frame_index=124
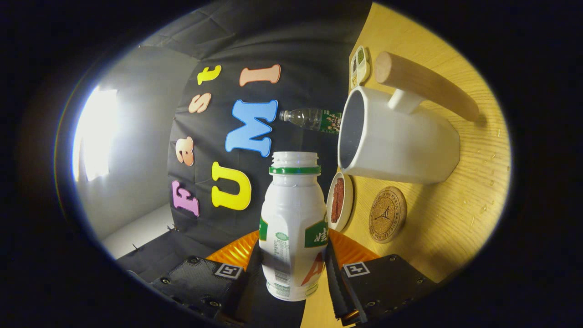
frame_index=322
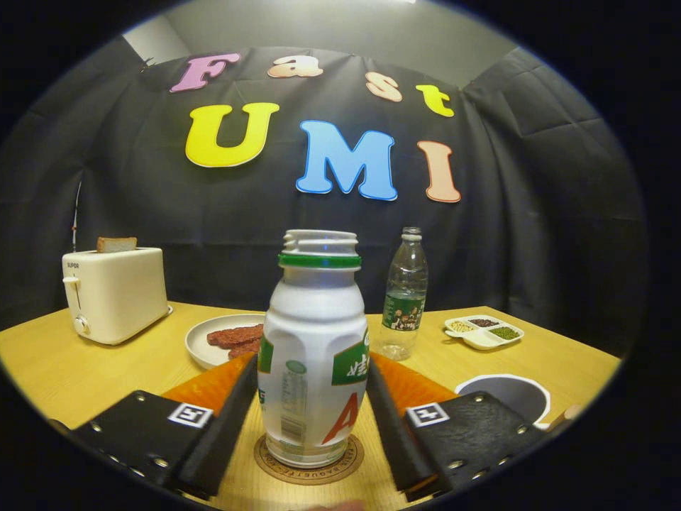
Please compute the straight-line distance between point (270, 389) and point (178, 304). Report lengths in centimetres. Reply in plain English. distance from point (270, 389) to point (178, 304) is roughly 53.7 centimeters
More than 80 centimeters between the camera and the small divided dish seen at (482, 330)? no
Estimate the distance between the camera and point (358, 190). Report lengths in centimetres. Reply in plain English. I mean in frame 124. The photo places point (358, 190) at a depth of 29.3 centimeters.
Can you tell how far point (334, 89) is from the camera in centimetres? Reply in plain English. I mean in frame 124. The estimated depth of point (334, 89) from the camera is 69.0 centimeters.
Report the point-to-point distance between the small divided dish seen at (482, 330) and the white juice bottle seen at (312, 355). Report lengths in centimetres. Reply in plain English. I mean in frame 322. The vector from the small divided dish seen at (482, 330) to the white juice bottle seen at (312, 355) has a length of 43.8 centimeters.
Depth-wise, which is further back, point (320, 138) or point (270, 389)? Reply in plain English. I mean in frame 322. Of point (320, 138) and point (270, 389), the one farther from the camera is point (320, 138).
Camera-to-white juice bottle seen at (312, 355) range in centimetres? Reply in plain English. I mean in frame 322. The camera is separated from the white juice bottle seen at (312, 355) by 9.1 centimeters.
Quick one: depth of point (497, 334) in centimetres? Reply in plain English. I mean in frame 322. Point (497, 334) is at a depth of 35.3 centimeters.
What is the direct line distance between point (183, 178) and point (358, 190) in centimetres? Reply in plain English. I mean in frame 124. From point (183, 178) to point (358, 190) it is 120.3 centimeters.
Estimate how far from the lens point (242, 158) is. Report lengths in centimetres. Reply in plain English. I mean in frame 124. The distance between the lens and point (242, 158) is 83.1 centimeters.
